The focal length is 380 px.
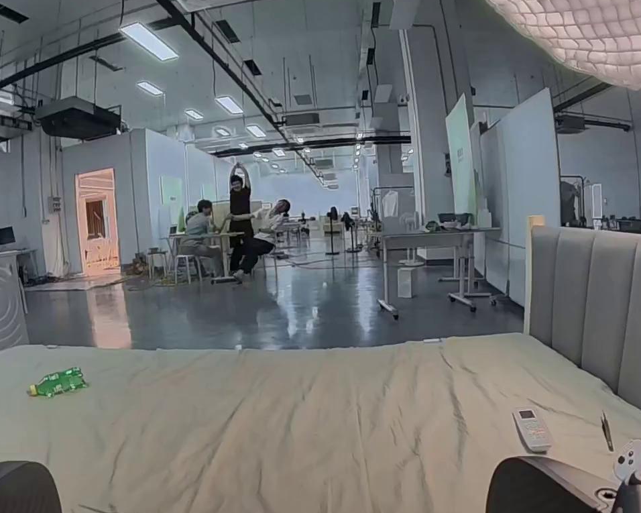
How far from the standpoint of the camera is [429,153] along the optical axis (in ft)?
19.619

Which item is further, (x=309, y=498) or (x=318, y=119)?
(x=318, y=119)

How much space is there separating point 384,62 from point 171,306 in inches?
239.11

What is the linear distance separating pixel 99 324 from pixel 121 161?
4578 millimetres

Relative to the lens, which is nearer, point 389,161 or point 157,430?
point 157,430

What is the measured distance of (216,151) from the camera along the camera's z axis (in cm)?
763.5

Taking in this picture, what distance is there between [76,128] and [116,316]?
190.67 inches

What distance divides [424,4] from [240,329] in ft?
20.421

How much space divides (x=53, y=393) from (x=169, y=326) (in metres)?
2.747

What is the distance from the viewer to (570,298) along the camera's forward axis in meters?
0.894

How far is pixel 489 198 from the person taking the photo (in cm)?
402.3

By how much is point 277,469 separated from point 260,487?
0.055m

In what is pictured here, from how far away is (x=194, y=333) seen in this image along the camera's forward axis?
10.496 ft

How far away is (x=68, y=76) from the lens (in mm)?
6209

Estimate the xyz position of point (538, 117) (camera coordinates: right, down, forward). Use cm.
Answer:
(172.2, -109.0, 257.7)

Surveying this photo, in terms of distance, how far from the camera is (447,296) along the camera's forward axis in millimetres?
3995

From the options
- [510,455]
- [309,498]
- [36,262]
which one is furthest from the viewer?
[36,262]

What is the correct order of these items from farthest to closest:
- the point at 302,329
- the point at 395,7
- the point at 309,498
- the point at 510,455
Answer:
the point at 395,7, the point at 302,329, the point at 510,455, the point at 309,498

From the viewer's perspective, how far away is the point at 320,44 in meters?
7.356

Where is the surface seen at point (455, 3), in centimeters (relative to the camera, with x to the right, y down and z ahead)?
(271.0, -485.4, 606.6)

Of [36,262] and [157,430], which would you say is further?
[36,262]

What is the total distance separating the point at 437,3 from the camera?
5.685 m

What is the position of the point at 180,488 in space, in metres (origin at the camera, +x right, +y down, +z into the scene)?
(-0.215, 0.368, 0.499)
